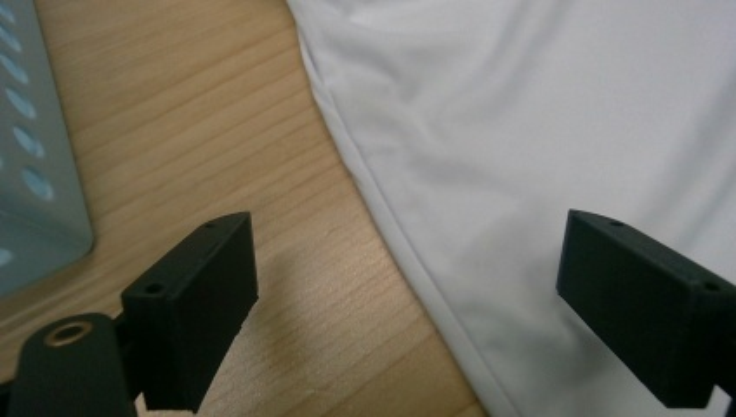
[request] Quick one: depth of point <328, 160>?
A: 0.06 m
B: 0.13 m
[reply] B
[request] Does the camera see point <58, 183> from a shorter distance than point <523, 30>?
A: Yes
B: No
[reply] A
[request] If I'm looking through this camera, how far away is point <516, 369>?
A: 0.20 m
B: 0.10 m
C: 0.40 m
[reply] B
